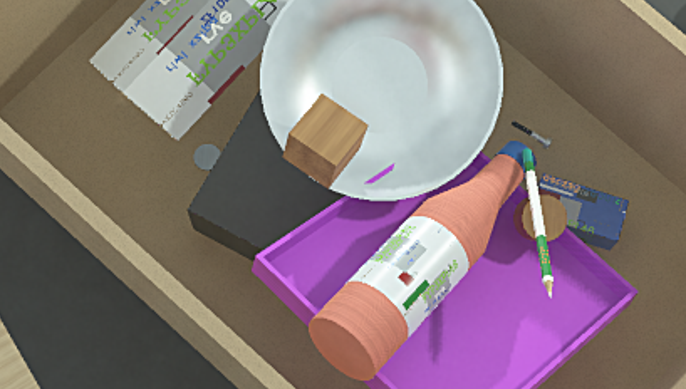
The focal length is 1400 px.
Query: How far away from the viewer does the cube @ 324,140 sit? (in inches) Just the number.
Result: 41.5
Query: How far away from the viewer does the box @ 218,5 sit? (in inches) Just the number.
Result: 43.4
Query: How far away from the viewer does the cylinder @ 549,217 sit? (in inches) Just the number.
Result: 43.1
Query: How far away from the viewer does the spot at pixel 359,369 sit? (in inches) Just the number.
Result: 39.5
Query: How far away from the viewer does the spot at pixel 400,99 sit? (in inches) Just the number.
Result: 45.0
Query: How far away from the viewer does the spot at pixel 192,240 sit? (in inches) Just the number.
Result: 47.6
